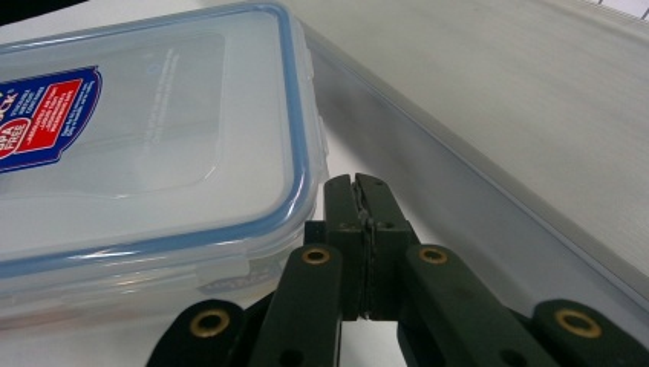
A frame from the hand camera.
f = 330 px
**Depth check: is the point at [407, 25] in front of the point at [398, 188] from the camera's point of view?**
no

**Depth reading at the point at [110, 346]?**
11.8 centimetres

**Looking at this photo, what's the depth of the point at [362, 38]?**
21.9 centimetres

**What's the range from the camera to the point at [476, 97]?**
17.8 centimetres

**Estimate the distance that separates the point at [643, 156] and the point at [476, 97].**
7.5 centimetres

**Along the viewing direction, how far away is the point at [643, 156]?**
14.6 centimetres

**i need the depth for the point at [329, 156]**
18.4 centimetres

